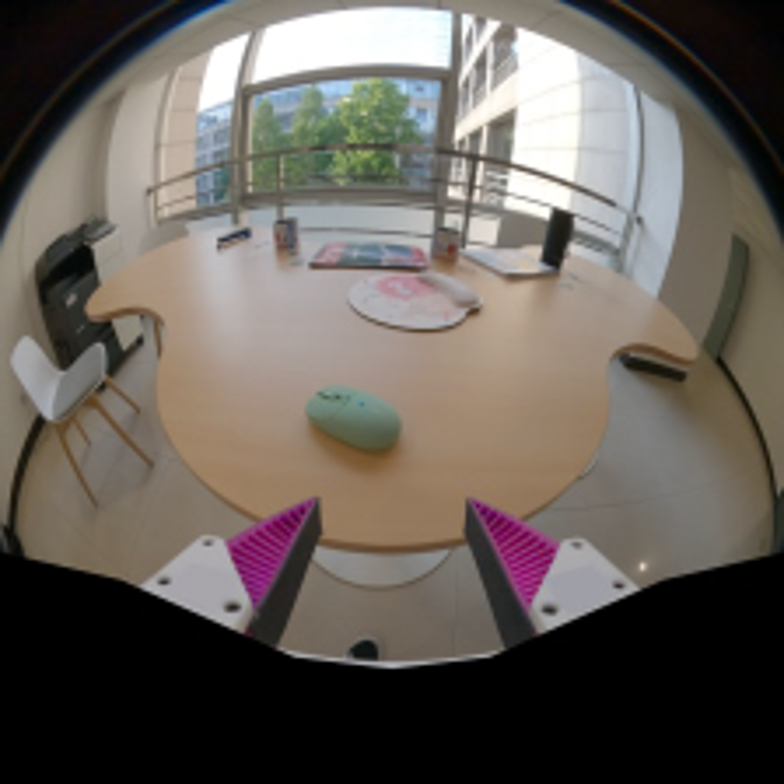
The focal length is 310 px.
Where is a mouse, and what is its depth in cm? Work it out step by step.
Position in the image: (355, 418)
Endpoints: (345, 442), (361, 393)
Size in pixels = sqrt((361 - 345)**2 + (442 - 393)**2) = 52 px
True size ~ 5.3 cm
Distance from the camera = focal length * true size / size in pixels = 310 * 5.3 / 52 = 31.6 cm
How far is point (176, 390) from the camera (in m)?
0.34
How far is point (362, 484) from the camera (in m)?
0.27
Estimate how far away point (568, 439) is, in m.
0.32
